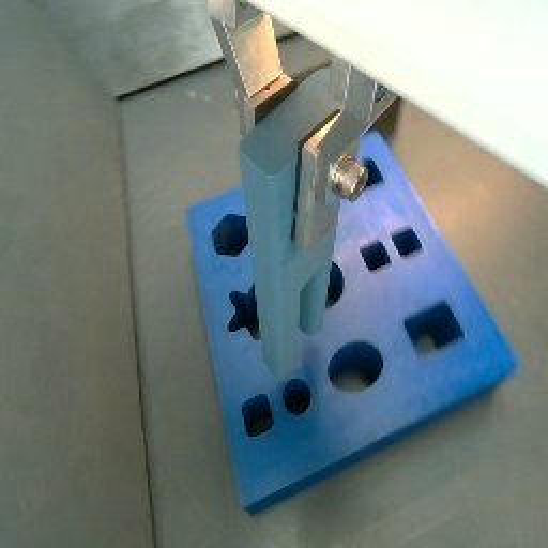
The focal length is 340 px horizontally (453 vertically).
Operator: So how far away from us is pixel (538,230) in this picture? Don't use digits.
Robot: fourteen inches
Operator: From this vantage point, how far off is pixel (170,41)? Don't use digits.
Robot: twenty-one inches
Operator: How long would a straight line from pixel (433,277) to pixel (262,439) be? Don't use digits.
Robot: seven inches
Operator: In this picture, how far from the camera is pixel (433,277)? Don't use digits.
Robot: twelve inches
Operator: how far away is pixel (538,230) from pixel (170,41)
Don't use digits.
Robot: twenty-two inches
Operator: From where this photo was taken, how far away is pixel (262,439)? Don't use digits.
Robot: ten inches
